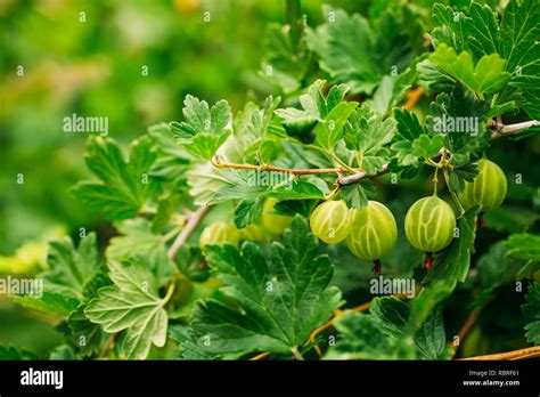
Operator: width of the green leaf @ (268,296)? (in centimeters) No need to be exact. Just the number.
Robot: 5
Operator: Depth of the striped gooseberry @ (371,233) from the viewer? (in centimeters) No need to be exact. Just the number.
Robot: 37
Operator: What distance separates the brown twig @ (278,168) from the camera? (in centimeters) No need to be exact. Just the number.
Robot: 38
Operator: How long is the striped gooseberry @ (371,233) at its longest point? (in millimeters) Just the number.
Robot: 23
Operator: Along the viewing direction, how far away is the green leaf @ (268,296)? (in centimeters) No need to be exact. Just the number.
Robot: 39
